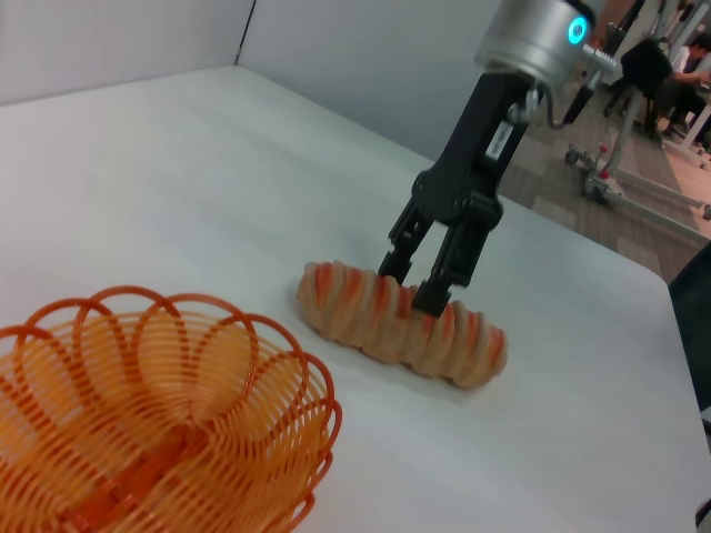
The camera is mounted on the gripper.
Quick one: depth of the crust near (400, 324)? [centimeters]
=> 39.5
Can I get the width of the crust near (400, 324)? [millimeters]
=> 50
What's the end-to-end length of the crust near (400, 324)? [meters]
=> 0.132
